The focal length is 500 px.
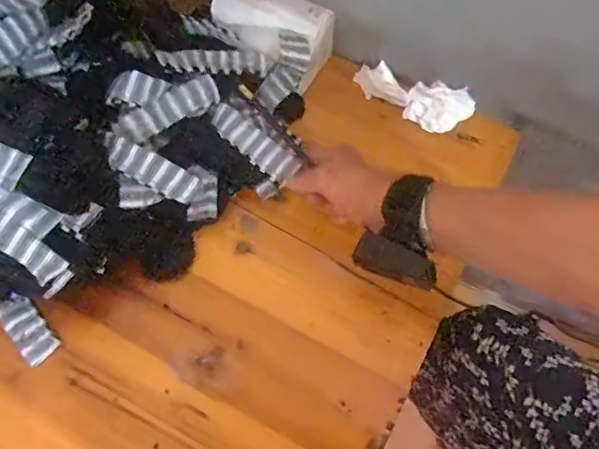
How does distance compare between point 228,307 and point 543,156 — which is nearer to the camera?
point 228,307

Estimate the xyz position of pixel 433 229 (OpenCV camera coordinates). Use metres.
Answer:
(0.113, 0.005, 0.419)

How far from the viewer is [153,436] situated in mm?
459

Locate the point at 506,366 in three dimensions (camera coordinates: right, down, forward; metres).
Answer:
(0.206, 0.142, 0.494)

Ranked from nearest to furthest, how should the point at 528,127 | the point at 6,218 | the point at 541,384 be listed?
the point at 6,218 → the point at 541,384 → the point at 528,127

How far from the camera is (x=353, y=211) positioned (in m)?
0.492

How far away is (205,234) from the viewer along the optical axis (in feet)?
1.791

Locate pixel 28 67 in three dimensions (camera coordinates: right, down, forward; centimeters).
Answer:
(-27.4, -15.9, 50.3)

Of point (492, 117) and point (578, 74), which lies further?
point (492, 117)

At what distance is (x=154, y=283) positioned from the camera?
0.519 meters

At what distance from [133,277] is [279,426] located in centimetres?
21.0

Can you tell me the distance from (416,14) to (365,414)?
1.440ft

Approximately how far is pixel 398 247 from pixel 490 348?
17.5 cm

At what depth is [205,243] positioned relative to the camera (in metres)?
0.542

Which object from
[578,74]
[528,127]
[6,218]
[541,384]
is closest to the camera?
[6,218]

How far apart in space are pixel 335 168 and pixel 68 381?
0.328 meters

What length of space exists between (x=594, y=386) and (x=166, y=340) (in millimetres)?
410

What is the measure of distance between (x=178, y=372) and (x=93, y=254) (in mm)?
150

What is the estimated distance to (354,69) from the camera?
0.657 meters

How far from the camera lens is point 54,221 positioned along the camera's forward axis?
1.466 feet

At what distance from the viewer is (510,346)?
503 millimetres

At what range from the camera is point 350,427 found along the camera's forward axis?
0.467 metres

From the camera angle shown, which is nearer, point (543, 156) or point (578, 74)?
point (578, 74)
